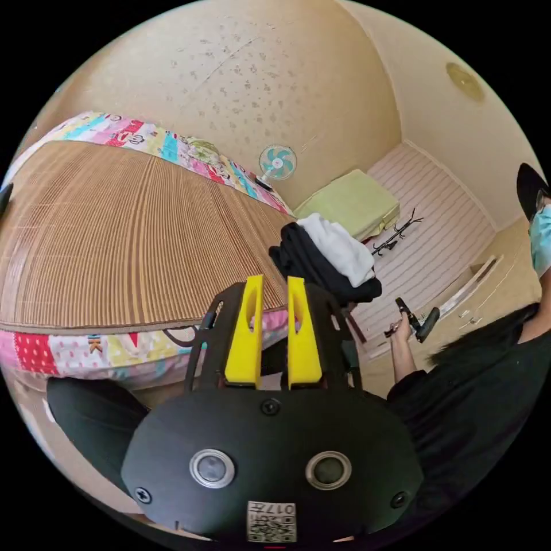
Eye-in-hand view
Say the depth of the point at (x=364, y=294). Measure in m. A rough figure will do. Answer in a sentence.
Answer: It's roughly 0.5 m from the lens.
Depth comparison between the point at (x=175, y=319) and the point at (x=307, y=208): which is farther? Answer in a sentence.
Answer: The point at (x=307, y=208), it's more distant.
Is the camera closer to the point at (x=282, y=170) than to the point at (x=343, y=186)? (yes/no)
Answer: Yes.
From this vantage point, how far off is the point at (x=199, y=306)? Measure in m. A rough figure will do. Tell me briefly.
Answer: Close to 0.3 m.
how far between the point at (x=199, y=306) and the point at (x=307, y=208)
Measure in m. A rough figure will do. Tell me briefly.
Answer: Best guess: 2.0 m.
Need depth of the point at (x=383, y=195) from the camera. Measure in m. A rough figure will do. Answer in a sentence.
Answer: The camera is 1.7 m from the point at (x=383, y=195).
